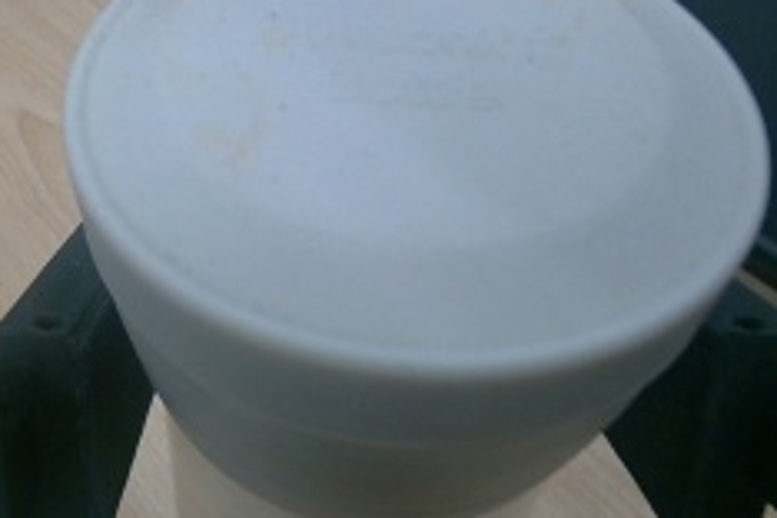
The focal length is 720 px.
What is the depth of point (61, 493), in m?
0.074
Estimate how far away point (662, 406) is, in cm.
7.9
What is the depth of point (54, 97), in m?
0.268
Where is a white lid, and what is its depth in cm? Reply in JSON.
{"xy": [416, 144], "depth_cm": 6.0}
